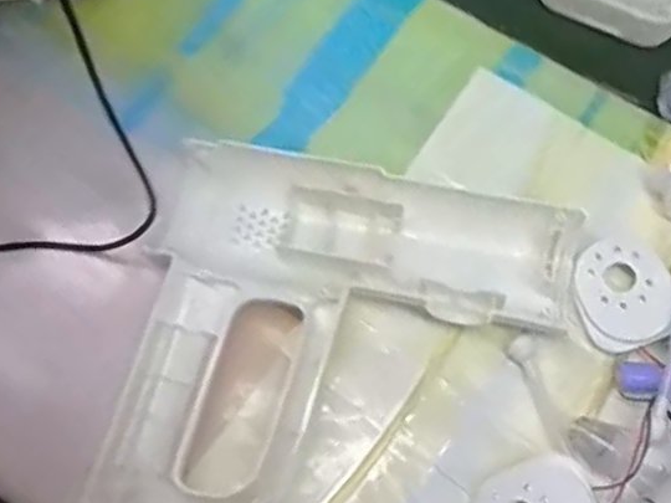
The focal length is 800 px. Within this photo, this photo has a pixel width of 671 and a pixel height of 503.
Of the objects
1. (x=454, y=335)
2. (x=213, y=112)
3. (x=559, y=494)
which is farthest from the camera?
(x=213, y=112)

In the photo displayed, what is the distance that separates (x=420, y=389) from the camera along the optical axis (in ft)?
1.294

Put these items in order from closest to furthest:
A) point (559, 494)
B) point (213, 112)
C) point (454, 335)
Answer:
point (559, 494), point (454, 335), point (213, 112)

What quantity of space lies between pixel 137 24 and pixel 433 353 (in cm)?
25.5

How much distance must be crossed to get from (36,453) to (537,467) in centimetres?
26.5

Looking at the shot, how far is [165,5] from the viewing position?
1.547 feet

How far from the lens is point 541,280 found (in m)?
0.396

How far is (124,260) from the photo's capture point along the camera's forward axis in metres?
0.428

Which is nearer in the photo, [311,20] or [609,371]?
[609,371]

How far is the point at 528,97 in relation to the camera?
0.431 meters

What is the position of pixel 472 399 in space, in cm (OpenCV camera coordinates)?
(6.9, 7.4, 39.5)

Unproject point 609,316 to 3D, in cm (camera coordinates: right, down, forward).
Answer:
(13.6, 3.2, 39.1)

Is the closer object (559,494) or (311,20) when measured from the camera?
(559,494)

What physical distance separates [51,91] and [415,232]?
0.207m

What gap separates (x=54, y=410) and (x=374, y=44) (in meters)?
0.273

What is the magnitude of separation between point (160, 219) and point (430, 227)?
140mm

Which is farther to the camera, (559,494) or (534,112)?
(534,112)

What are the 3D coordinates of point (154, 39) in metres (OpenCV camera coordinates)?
(-0.104, -0.123, 0.464)

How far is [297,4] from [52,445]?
28.6 centimetres

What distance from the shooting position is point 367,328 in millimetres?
404

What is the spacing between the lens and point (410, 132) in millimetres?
436

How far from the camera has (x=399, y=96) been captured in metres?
0.443

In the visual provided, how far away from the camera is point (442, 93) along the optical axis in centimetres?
44.0
